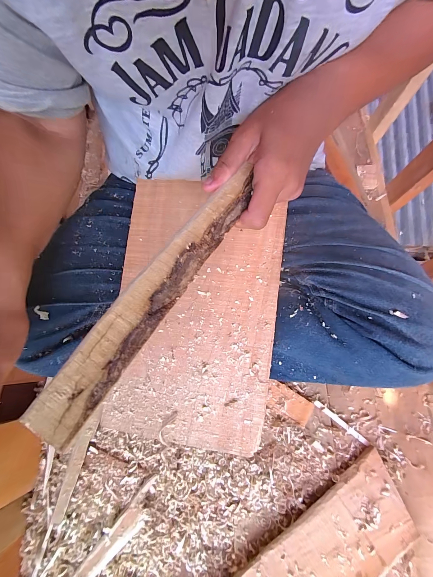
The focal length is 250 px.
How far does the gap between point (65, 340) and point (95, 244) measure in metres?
0.130

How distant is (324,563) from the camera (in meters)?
0.359

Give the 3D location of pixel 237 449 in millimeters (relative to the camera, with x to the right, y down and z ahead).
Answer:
(24, 182, 278)

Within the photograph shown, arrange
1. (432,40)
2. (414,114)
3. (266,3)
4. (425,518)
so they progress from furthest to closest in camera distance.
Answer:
(414,114) → (425,518) → (432,40) → (266,3)

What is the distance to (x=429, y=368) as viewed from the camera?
0.756 ft

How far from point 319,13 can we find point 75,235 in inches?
13.30

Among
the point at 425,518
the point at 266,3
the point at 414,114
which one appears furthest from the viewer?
the point at 414,114

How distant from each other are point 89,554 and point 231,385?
0.375 meters

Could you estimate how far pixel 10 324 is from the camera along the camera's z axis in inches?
8.92

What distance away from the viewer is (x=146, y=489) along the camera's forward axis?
40.5 cm

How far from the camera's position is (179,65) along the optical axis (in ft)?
0.644

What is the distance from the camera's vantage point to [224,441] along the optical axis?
281 millimetres

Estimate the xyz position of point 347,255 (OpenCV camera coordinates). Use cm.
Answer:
(14.9, -3.8, 28.1)

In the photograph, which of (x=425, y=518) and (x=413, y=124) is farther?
(x=413, y=124)

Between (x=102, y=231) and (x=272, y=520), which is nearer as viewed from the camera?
(x=102, y=231)

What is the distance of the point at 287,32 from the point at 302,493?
1.866ft

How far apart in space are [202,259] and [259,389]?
0.175 m

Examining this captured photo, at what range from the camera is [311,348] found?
28.1cm

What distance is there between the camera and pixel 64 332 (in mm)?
300

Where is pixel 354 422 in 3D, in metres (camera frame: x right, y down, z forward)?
(0.242, 0.236, 0.434)

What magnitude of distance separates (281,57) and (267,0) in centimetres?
3.0

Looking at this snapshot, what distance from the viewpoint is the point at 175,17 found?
165mm

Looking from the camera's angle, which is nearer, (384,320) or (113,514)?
(384,320)
